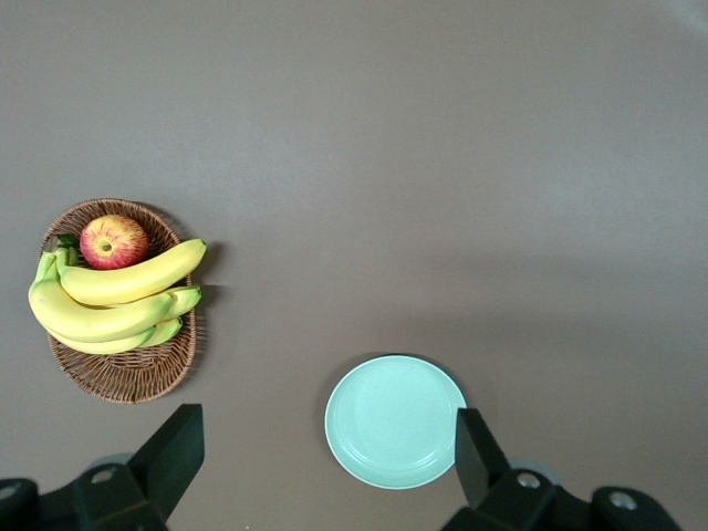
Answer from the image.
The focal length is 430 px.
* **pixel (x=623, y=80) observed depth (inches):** 21.5
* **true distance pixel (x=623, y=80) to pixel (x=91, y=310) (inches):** 28.4
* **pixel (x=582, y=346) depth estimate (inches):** 23.5
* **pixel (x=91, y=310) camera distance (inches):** 20.0
